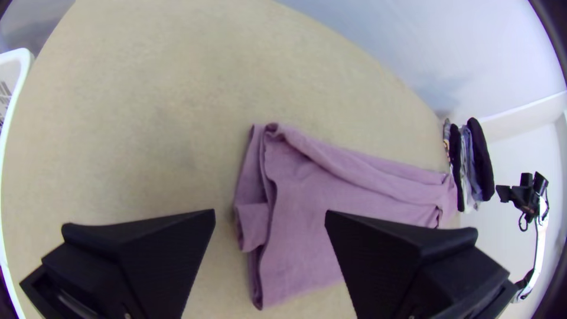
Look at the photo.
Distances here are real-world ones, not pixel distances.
The distance from the spot at (168, 196) to the spot at (411, 165) is 15.1 inches.
The distance from the spot at (177, 224) to the spot at (254, 86) is 5.8 inches.
The distance from the spot at (113, 190) to the spot at (257, 266) is 4.8 inches.
The distance between the lens and the spot at (113, 190) is 4.3 inches.
Looking at the spot at (177, 224) and the spot at (411, 165), the camera sits closer to the spot at (177, 224).
The range from the camera to the spot at (257, 266) is 5.8 inches.
